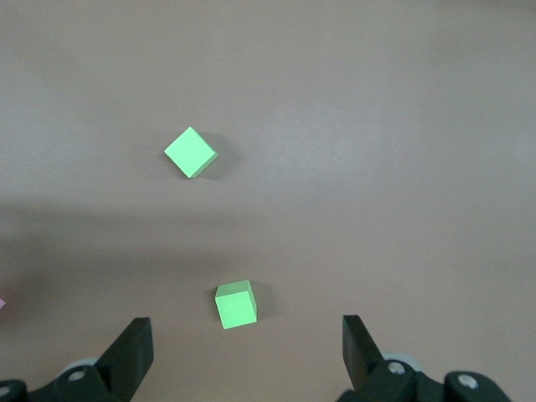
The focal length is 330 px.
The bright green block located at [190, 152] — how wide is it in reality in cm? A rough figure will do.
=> Roughly 7 centimetres
